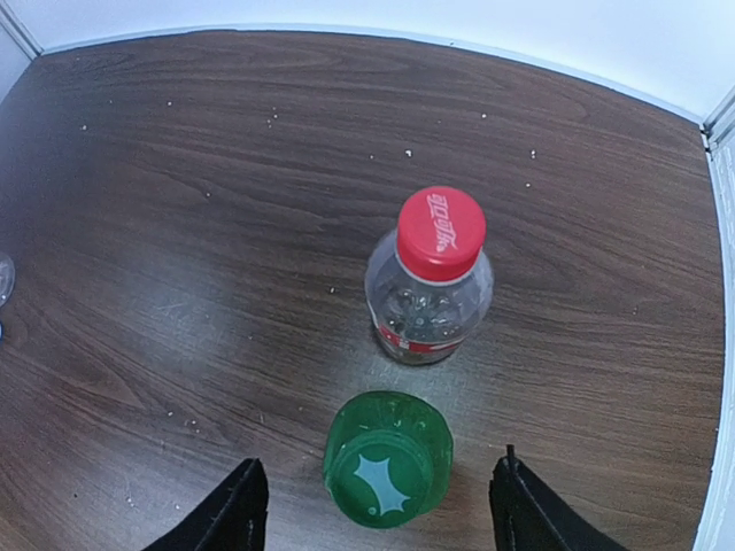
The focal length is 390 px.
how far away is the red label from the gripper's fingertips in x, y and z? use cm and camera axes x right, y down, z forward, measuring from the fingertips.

1.6, -2.0, 9.2

